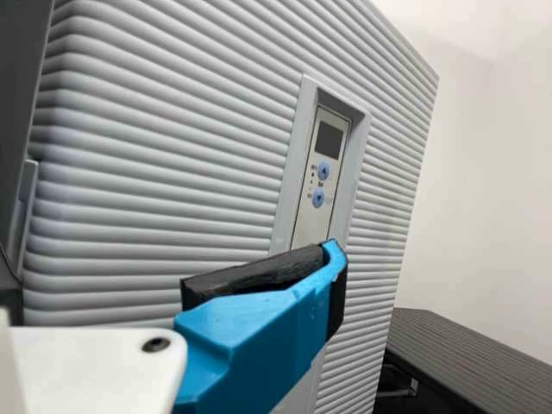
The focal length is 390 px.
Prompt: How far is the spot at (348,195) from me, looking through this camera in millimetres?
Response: 279

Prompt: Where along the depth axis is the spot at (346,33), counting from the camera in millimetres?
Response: 249

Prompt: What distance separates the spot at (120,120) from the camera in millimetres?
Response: 160

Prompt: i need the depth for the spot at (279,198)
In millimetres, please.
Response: 228

